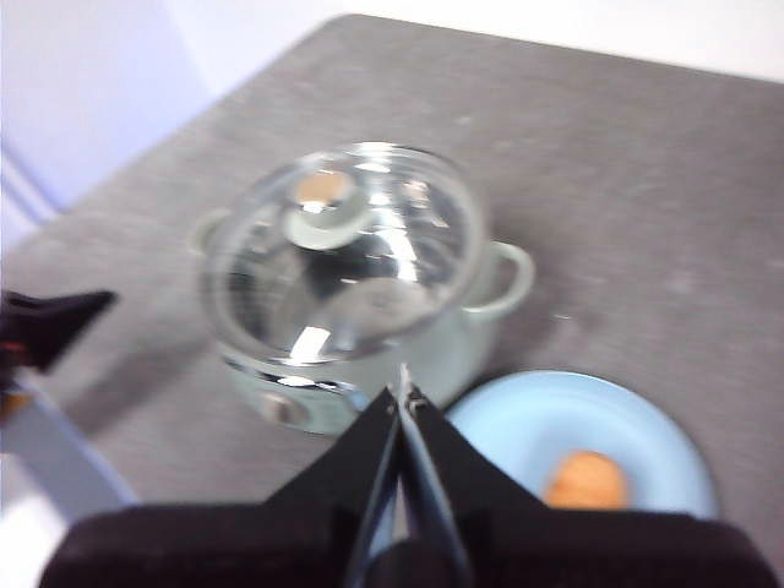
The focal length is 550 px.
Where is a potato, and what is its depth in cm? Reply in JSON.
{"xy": [587, 479], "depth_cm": 37.0}
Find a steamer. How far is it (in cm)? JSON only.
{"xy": [357, 295], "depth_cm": 55.8}
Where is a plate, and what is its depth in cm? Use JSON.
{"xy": [527, 423], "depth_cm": 45.5}
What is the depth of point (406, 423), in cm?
11.0
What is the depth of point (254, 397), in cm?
42.8
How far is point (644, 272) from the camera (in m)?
0.53
